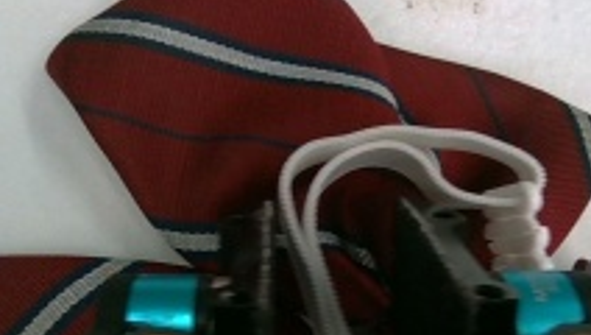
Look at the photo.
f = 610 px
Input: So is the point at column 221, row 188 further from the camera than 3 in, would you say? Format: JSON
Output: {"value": true}
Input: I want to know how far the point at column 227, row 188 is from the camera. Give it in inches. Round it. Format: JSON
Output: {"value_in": 4}
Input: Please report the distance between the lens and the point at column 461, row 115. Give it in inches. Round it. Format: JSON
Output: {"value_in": 5}
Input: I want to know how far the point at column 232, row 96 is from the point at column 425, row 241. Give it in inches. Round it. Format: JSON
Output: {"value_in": 2}
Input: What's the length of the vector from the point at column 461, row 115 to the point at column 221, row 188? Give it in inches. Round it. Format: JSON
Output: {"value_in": 2}
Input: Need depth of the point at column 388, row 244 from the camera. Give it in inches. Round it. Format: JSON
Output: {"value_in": 4}
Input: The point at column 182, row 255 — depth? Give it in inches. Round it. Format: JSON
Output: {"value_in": 4}
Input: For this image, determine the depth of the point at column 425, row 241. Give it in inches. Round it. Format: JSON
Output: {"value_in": 3}
